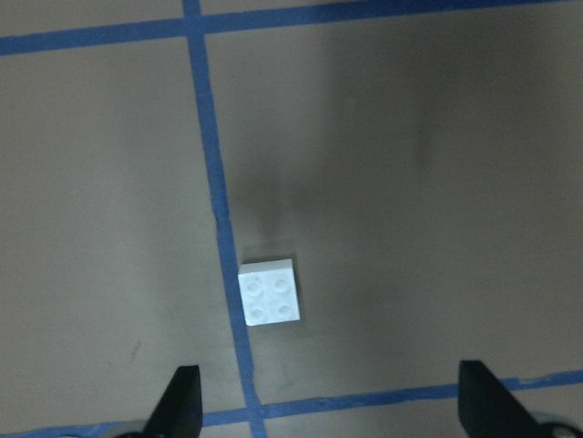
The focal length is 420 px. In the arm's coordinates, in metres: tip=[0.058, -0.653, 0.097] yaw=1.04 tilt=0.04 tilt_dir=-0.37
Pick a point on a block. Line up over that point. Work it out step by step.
Block: pixel (271, 293)
Spot straight below the gripper: (314, 287)
Error right in the image ≈ -0.025 m
Error up in the image ≈ 0.004 m
Image right, in the arm's axes = (cos(yaw), sin(yaw)) = (cos(1.04), sin(1.04)) = (0.506, 0.862)
Image up, in the arm's axes = (-sin(yaw), cos(yaw)) = (-0.862, 0.506)
Move = error right · image right + error up · image up = -0.025 · (0.506, 0.862) + 0.004 · (-0.862, 0.506) = (-0.016, -0.020) m
Target = tip + move = (0.058, -0.653) + (-0.016, -0.020) = (0.042, -0.673) m
Distance to move = √((-0.016)² + (-0.020)²) = 0.026 m
Lined up before moving (within 0.02 m)? 0.026 ≥ 0.02, so no
